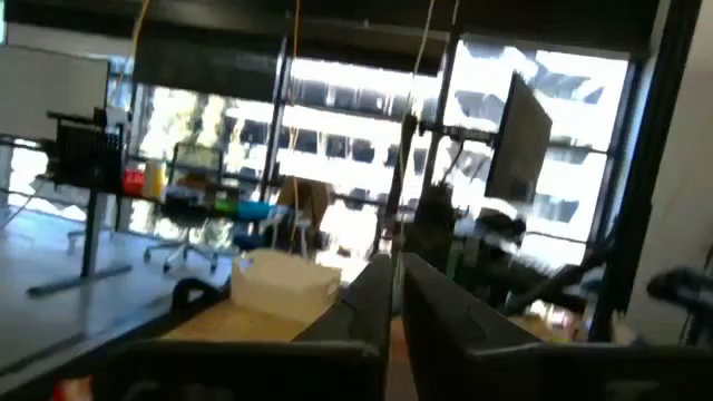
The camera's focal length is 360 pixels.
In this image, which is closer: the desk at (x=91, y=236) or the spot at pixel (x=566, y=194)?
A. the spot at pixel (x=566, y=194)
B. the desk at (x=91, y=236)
B
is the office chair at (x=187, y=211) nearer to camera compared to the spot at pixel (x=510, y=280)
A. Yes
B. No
B
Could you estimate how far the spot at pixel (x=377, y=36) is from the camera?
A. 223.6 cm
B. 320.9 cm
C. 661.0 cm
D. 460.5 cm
B
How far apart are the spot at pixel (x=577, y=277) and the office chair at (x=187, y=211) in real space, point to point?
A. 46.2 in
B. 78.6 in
B
